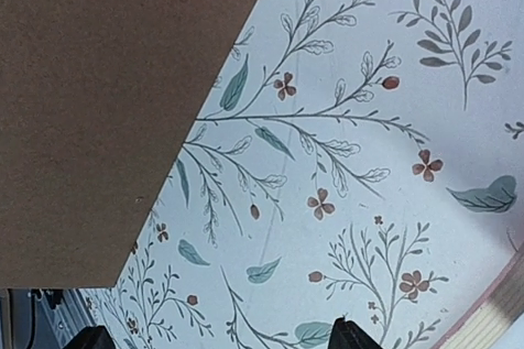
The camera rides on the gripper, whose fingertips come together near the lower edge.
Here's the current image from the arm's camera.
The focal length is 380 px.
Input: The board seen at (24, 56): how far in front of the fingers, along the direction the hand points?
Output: roughly 10.2 centimeters
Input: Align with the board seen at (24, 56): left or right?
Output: left
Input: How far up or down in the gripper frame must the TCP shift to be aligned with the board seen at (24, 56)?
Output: up by 6.1 centimeters
